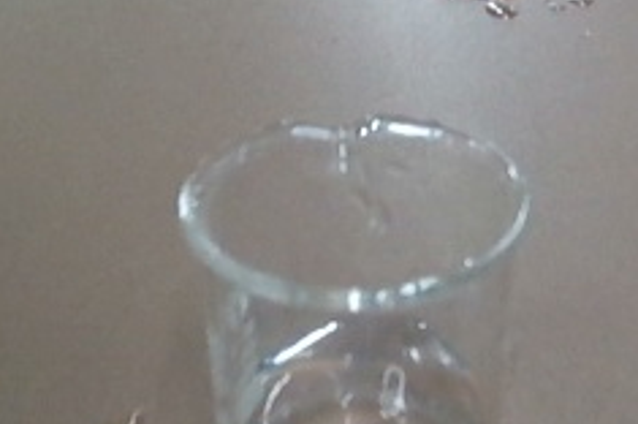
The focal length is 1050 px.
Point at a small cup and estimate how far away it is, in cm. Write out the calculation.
Position in the image: (357, 245)
Opposite edges: (213, 379), (508, 353)
Size in the image = sqrt((508 - 213)^2 + (379 - 353)^2) = 296 px
True size ≈ 5.4 cm
Distance = focal length * true size / size in the image = 1050 * 5.4 / 296 = 19.2 cm
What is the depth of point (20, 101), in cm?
29.5
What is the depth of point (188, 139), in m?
0.280
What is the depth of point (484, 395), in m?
0.185
